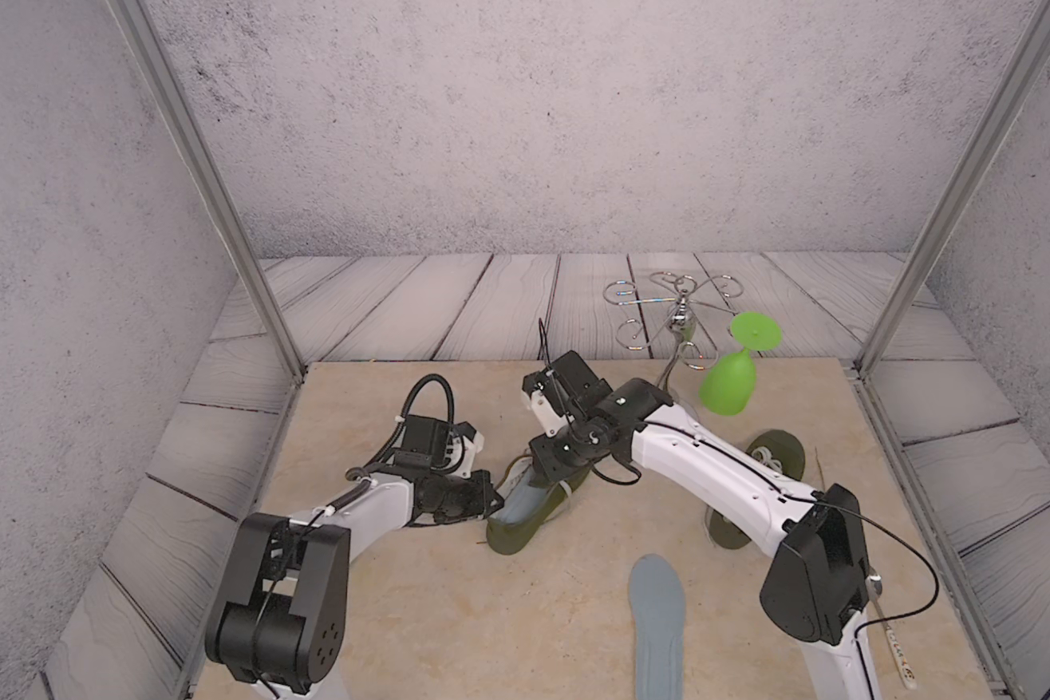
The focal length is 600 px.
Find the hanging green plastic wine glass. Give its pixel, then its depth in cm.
(728, 382), 96.0 cm
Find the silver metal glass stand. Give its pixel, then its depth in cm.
(671, 309), 92.6 cm
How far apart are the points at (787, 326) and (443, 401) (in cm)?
73.4
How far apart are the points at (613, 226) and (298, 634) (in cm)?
80.8
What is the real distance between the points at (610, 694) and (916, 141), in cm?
94.1
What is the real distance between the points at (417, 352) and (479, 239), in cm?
30.3
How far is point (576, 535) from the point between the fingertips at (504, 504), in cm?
13.3
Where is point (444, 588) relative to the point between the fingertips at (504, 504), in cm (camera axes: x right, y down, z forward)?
-9.2, 12.7, -2.1
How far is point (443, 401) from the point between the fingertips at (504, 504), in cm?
19.9
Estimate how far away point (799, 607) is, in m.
0.54
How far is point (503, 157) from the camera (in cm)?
95.2
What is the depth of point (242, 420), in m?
1.07
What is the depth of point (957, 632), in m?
0.89
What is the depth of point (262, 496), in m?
1.09
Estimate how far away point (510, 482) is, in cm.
97.2
